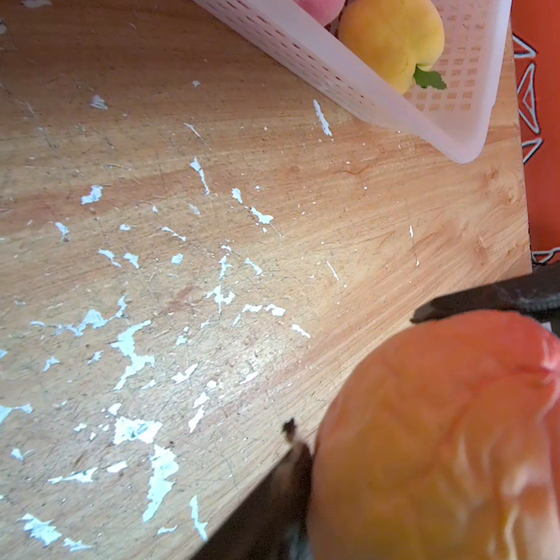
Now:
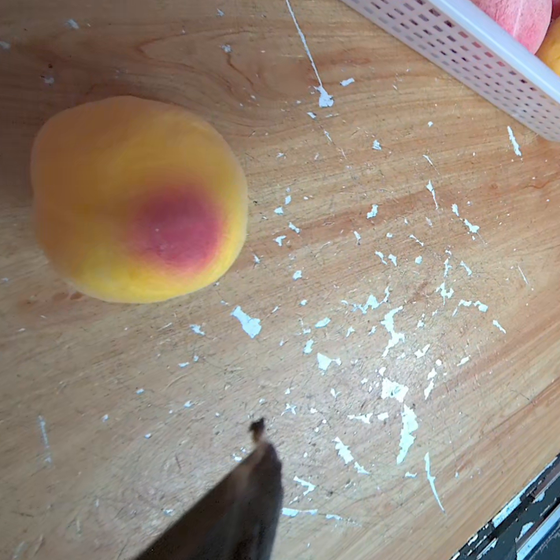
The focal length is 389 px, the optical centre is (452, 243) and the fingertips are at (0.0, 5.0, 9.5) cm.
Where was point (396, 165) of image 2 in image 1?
[137, 133]
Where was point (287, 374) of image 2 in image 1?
out of view
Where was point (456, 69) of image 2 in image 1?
[228, 17]
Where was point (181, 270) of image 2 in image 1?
out of view
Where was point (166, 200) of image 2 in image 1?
out of view
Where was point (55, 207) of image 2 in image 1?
out of view
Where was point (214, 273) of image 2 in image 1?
out of view
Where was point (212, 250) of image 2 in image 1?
out of view
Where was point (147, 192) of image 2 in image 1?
out of view
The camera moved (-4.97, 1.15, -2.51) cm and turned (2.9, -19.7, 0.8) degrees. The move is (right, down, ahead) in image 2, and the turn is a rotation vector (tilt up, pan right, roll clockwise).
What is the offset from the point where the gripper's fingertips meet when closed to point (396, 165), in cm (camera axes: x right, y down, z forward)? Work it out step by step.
Match in image 1: (137, 133)
Lens distortion: small
Corrected for the turn = (137, 133) rotated by (-2.9, 19.7, -0.8) degrees = (317, 174)
Parallax in x = 317 - 396 = -79 px
Pixels from centre = 317 - 452 = -135 px
Depth = (focal length · move right - pixels from centre · move ahead) / parallax = (389 · (-4.97) - (-135) · (-2.51)) / (-79) = (-1933.33 - 338.85) / (-79) = -2272.18 / (-79) = 28.8 cm
Right of the camera ≈ -4.1 cm
Down from the camera ≈ -5.4 cm
Offset = (right, down, depth) - fingertips = (-4.1, -5.4, 28.8) - (0.0, 5.0, 9.5) = (-4.1, -10.4, 19.3) cm
Is that point where the fingertips would close? no
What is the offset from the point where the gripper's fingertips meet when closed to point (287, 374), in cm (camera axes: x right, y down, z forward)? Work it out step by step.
Match in image 1: out of view, so can't triangulate
Estimated depth ≈ 24.0 cm
Right of the camera ≈ -10.2 cm
Down from the camera ≈ 7.6 cm
Offset = (right, down, depth) - fingertips = (-10.2, 7.6, 24.0) - (0.0, 5.0, 9.5) = (-10.2, 2.6, 14.5) cm
Is that point where the fingertips would close? no
